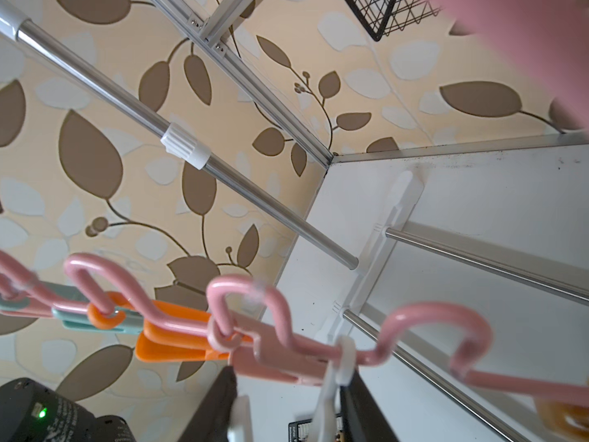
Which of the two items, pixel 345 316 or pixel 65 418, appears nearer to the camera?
pixel 65 418

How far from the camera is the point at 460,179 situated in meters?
0.492

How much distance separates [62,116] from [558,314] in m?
0.795

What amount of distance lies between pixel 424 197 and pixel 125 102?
487 millimetres

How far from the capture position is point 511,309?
36.1cm

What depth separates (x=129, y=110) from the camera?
0.271m

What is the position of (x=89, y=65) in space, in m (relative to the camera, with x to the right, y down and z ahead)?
(-0.188, -0.133, 0.249)

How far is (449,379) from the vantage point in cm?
37.3

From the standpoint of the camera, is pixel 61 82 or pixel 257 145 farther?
pixel 257 145

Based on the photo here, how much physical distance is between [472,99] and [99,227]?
2.292 ft

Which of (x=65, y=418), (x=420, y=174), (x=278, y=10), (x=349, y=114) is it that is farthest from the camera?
(x=349, y=114)

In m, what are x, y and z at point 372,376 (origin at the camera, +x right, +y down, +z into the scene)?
(0.125, 0.232, 0.444)

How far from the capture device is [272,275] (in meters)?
0.803

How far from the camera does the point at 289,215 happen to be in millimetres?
398

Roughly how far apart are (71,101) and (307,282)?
0.572 metres

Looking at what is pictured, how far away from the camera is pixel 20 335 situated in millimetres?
490

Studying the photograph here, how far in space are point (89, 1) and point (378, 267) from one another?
0.693 m

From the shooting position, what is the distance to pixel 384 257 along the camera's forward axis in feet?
1.686

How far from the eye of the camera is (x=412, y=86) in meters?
0.471

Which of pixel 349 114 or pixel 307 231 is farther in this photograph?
pixel 349 114

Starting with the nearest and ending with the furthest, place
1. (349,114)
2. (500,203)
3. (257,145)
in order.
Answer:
1. (500,203)
2. (349,114)
3. (257,145)

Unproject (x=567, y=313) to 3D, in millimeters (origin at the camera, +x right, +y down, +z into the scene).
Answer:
(312, 99, 324)

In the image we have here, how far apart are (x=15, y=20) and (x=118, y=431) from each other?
0.319m
